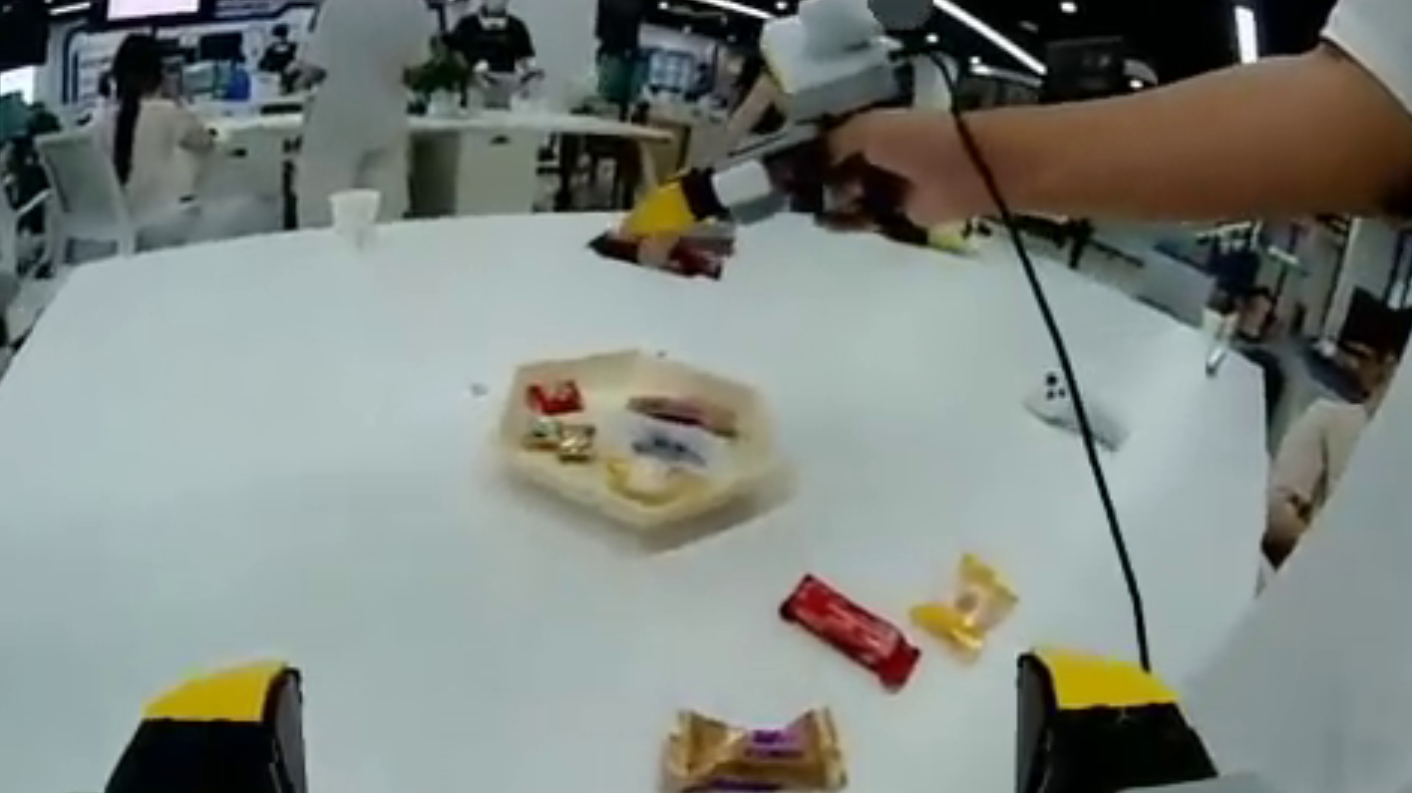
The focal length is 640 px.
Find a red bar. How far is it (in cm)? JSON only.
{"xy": [851, 629], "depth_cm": 31.4}
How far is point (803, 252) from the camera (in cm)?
112.0
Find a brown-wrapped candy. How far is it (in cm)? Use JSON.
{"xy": [749, 755], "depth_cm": 23.0}
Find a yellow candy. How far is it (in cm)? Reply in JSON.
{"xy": [967, 608], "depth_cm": 32.8}
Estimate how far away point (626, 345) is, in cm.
64.7
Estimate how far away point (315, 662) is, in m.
0.257
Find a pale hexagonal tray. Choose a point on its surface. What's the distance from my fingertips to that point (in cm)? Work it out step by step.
Where the fingertips would meet: at (635, 617), depth ≈ 12.4 cm
Pale hexagonal tray: at (638, 480), depth ≈ 39.3 cm
Forward = object depth - fingertip depth = 39.3 - 12.4 = 26.9 cm
Right of the fingertips ≈ -0.3 cm
Down from the fingertips ≈ 1.7 cm
Straight-line distance = sqrt(forward^2 + right^2 + down^2) = sqrt(26.9^2 + (-0.3)^2 + 1.7^2) = 27.0 cm
